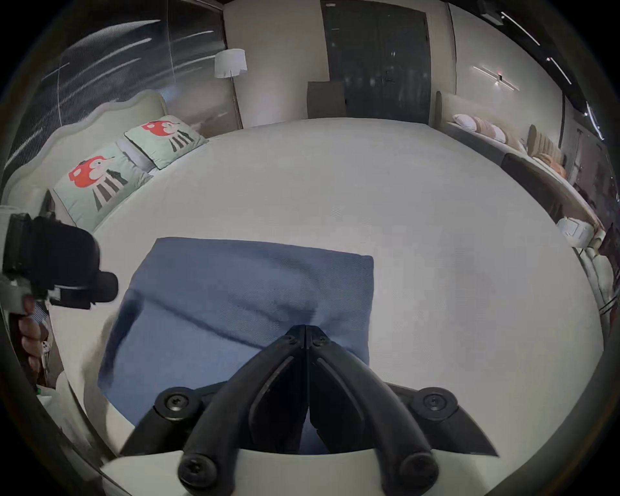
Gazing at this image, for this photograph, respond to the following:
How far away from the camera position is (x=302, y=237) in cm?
19.8

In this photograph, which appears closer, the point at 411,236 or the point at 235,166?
the point at 411,236

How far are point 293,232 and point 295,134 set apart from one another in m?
0.579

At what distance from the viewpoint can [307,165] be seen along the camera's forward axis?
0.342 metres

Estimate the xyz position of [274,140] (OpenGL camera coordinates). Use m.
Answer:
(-0.125, 0.379, -0.565)

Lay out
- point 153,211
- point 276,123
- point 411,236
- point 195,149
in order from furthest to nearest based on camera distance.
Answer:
point 276,123 → point 195,149 → point 153,211 → point 411,236

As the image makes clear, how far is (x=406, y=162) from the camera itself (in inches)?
13.36

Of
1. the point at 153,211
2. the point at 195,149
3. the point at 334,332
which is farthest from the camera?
the point at 195,149

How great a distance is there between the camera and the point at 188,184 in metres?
0.382

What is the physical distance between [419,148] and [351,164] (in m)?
0.293

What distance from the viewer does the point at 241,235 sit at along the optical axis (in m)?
0.210

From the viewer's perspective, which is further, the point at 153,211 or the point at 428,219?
the point at 153,211

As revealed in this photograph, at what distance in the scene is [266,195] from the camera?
0.892 feet

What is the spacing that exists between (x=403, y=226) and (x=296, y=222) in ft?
0.418

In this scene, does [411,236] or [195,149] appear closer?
[411,236]

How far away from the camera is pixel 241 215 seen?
0.788ft

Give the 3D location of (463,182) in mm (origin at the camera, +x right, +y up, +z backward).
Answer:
(317, 137, -274)

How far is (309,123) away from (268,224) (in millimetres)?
884

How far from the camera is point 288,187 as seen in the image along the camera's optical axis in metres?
0.282

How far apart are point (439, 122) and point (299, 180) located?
9.494 ft

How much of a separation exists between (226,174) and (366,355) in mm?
430

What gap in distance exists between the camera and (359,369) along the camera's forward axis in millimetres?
66

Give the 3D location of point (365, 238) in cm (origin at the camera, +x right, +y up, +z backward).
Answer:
(5.8, 1.2, -18.8)
